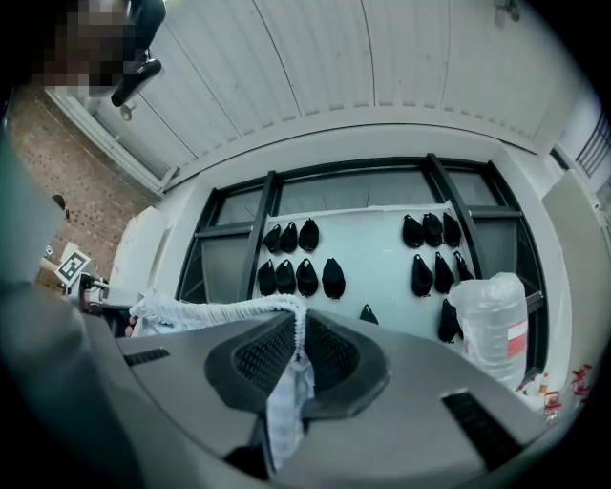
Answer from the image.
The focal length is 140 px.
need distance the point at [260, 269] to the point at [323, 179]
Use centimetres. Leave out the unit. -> 112.9
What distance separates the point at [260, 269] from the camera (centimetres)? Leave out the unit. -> 109.1
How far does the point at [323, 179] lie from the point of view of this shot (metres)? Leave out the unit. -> 1.501
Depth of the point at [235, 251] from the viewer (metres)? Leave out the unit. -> 1.406
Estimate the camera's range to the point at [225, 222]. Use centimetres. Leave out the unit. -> 171.3
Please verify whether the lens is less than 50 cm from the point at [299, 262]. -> No.
